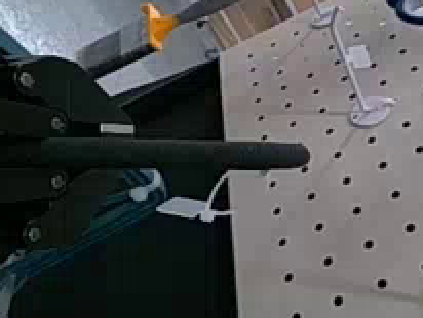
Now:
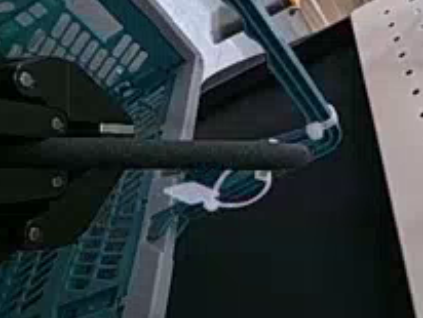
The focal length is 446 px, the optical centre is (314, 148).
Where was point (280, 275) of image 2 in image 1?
[136, 316]
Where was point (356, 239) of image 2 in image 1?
[205, 277]
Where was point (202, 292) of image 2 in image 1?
out of view
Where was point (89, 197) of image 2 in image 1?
on the gripper
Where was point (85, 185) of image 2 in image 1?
on the gripper
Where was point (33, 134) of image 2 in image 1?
on the gripper
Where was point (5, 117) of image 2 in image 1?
on the gripper
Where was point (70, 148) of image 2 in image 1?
on the gripper
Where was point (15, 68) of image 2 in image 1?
on the gripper
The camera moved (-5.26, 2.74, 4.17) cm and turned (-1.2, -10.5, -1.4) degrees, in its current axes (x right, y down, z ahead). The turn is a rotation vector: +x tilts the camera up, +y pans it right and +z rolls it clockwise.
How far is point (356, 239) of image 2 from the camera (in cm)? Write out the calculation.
Match in image 1: (205, 277)
Lens distortion: small
With the camera's turn undone = (205, 277) rotated by (1.2, 10.5, 1.4) degrees = (286, 262)
Parallax in x = 286 - 356 = -70 px
Pixels from centre = 286 - 314 = -28 px
Depth = (focal length × move right - pixels from centre × move ahead) / parallax = (446 × (-5.26) - (-28) × 4.17) / (-70) = (-2345.96 - (-116.76)) / (-70) = -2229.2 / (-70) = 31.8 cm
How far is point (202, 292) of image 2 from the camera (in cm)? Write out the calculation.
Match in image 1: out of view, so can't triangulate
Estimated depth ≈ 36.3 cm
